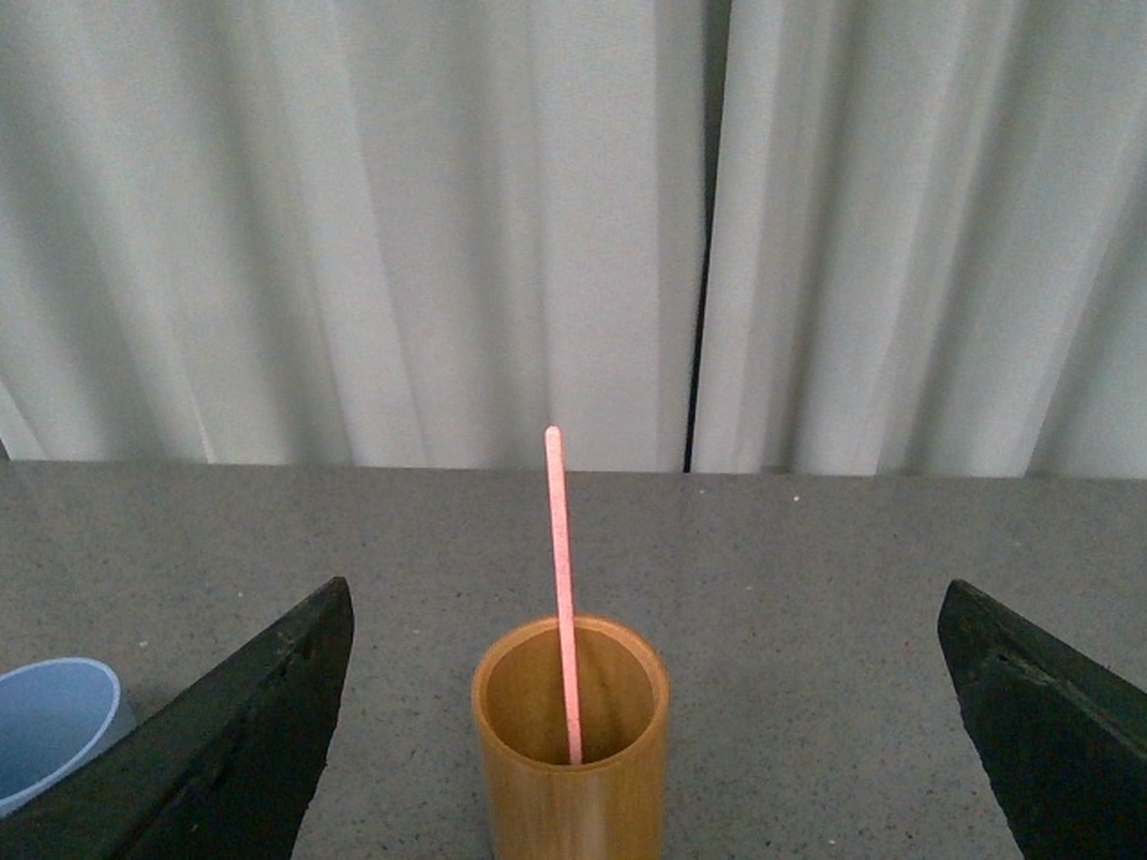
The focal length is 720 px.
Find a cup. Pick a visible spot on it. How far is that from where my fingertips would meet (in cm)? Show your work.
Where the fingertips would meet: pixel (630, 599), depth ≈ 10.0 cm
Cup: pixel (556, 810), depth ≈ 26.2 cm
Forward = object depth - fingertip depth = 26.2 - 10.0 = 16.2 cm
Right of the fingertips ≈ -1.5 cm
Down from the fingertips ≈ 11.5 cm
Straight-line distance = √(forward² + right² + down²) = √(16.2² + (-1.5)² + 11.5²) = 19.9 cm
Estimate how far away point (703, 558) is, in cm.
55.6
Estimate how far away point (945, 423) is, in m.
0.67
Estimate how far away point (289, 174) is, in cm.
57.3
